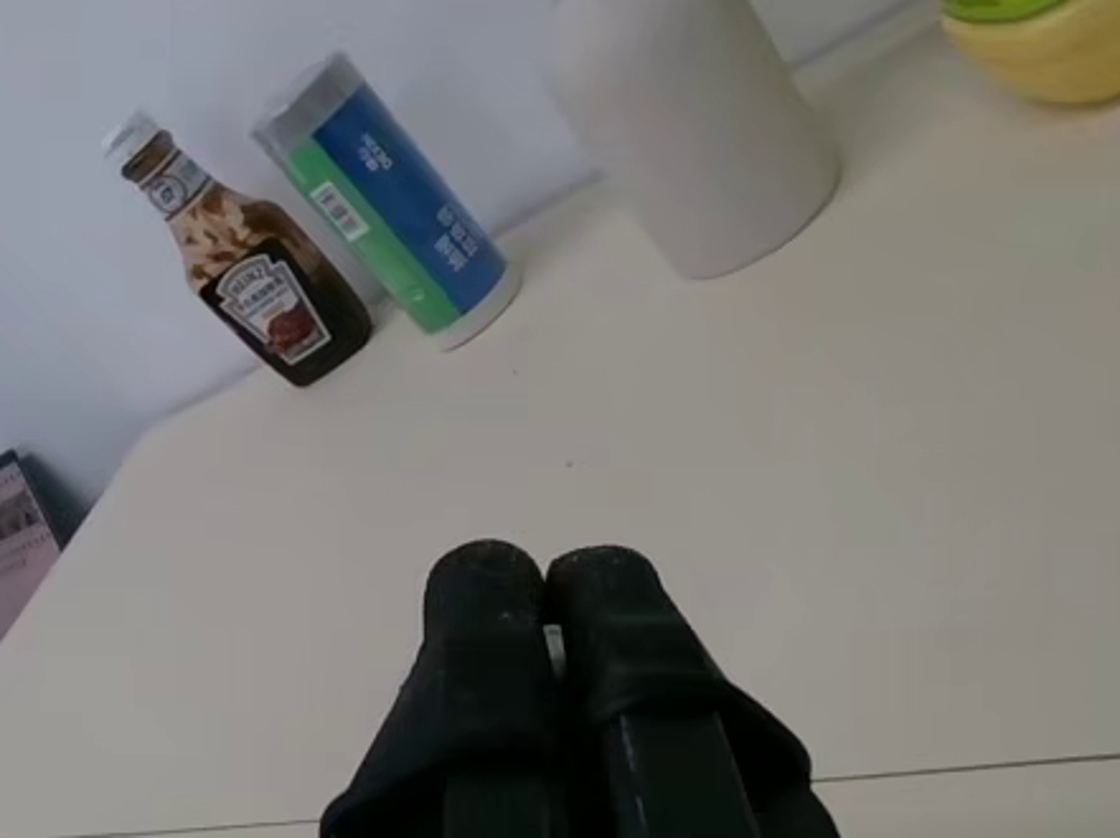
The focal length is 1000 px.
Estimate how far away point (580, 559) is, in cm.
9.6
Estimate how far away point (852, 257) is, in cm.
36.9
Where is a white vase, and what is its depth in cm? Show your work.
Position in the image: (676, 90)
Endpoints: (580, 133), (763, 29)
Size in the image = sqrt((763 - 580)^2 + (133 - 29)^2) = 210 px
True size: about 7.8 cm
Distance = focal length * true size / size in the image = 1000 * 7.8 / 210 = 37.1 cm
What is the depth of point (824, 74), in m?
0.485
